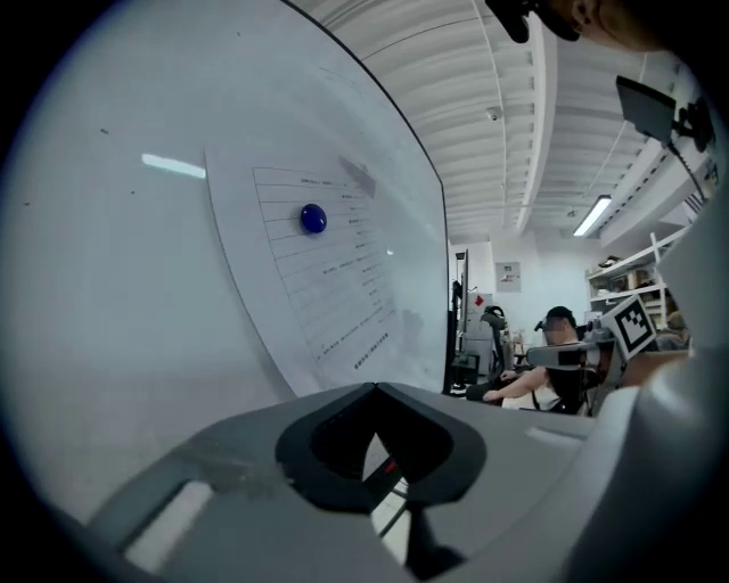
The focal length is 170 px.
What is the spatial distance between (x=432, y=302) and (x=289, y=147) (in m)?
0.44

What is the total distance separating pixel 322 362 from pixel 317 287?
0.08 m

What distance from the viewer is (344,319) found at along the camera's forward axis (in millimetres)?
190

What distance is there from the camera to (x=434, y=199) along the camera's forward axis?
0.53 m

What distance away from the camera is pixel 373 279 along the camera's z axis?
0.24 metres

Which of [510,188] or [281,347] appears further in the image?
[510,188]

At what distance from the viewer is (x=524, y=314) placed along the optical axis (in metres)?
2.56

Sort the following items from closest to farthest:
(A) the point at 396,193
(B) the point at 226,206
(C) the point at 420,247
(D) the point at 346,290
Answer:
(B) the point at 226,206 < (D) the point at 346,290 < (A) the point at 396,193 < (C) the point at 420,247

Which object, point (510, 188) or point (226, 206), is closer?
point (226, 206)

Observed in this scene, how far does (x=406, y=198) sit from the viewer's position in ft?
1.10

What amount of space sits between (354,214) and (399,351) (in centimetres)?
23.3

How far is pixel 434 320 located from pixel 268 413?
1.532 ft

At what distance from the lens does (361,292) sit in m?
0.22

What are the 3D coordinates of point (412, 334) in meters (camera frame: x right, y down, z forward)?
(0.094, 0.084, 0.343)

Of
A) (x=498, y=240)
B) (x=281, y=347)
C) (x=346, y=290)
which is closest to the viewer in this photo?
(x=281, y=347)

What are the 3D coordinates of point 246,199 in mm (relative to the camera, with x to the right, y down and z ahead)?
(-91, -71, 105)

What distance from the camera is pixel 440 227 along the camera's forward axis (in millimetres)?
555

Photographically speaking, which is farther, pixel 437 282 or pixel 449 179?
pixel 449 179

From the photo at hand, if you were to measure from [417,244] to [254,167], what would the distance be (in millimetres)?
337

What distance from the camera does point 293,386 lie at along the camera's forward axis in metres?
0.14

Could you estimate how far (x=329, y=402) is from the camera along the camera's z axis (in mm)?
78

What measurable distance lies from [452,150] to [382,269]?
233.2 cm

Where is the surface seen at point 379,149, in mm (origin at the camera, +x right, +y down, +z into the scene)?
(23, -262, 258)
